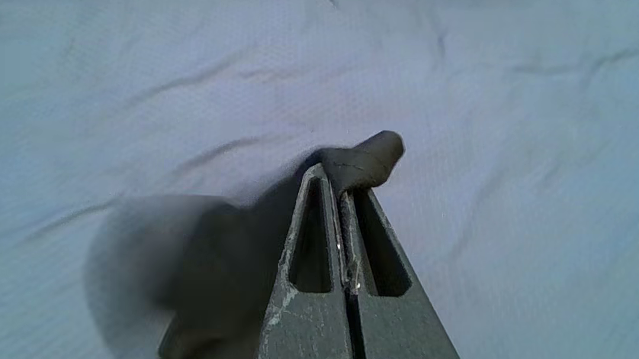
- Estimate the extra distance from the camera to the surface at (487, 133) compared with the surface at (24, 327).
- 114 mm.
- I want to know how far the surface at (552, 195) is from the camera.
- 356 mm.
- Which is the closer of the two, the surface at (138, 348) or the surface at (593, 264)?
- The surface at (138, 348).
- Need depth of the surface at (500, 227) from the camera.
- 337 mm.
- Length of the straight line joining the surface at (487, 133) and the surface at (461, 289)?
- 158 mm.
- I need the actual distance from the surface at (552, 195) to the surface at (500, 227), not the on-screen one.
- 64 mm.
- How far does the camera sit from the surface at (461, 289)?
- 310 mm.
